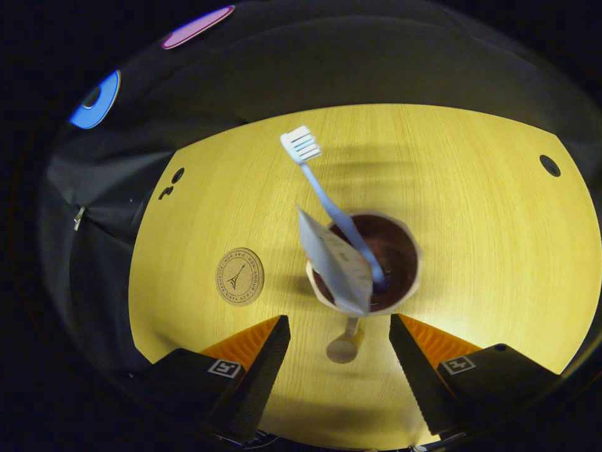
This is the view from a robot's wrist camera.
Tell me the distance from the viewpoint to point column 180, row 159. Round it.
0.51 metres
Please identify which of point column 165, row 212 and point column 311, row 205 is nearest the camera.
point column 311, row 205
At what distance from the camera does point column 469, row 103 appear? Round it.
0.19 metres
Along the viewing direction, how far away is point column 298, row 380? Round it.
0.19 metres
